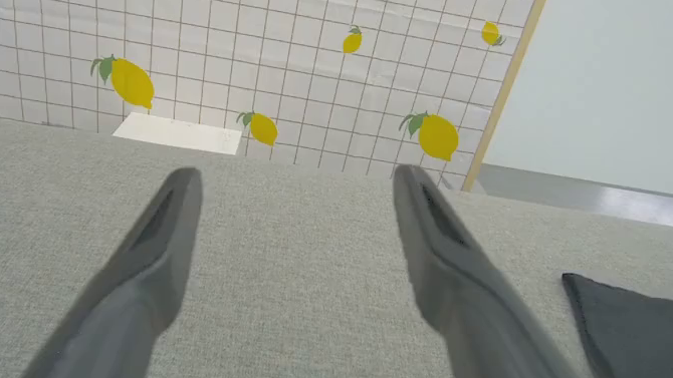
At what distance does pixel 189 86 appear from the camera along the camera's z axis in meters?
0.91

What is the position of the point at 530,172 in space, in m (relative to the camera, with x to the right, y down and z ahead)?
(0.470, -0.043, 1.280)

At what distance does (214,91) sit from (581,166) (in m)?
0.91

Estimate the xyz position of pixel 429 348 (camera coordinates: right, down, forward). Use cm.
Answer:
(4.9, 8.6, 28.5)

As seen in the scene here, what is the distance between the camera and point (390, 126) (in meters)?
0.98

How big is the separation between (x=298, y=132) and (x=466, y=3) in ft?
1.26

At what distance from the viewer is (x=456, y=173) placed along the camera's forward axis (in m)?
1.04

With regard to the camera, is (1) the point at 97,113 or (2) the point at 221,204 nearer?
(2) the point at 221,204

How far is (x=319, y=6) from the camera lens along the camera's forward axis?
2.792ft

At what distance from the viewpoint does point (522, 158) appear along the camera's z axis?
1.25 meters

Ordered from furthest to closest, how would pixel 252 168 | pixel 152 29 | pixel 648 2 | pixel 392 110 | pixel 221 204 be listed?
pixel 648 2
pixel 392 110
pixel 152 29
pixel 252 168
pixel 221 204

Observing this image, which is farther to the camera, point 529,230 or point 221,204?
point 529,230

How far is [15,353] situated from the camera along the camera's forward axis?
219 mm

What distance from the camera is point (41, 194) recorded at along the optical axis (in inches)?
12.78

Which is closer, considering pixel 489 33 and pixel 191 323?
pixel 191 323

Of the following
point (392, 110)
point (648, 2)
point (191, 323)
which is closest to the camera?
point (191, 323)

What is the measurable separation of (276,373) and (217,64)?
750mm

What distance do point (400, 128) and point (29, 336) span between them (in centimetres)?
82.5

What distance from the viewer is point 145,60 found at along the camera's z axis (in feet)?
2.89

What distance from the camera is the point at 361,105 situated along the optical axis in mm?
954

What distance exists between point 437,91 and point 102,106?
2.130ft

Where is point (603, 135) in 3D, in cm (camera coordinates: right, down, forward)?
(62.1, -12.9, 123.3)

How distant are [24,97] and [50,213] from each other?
76.1 centimetres
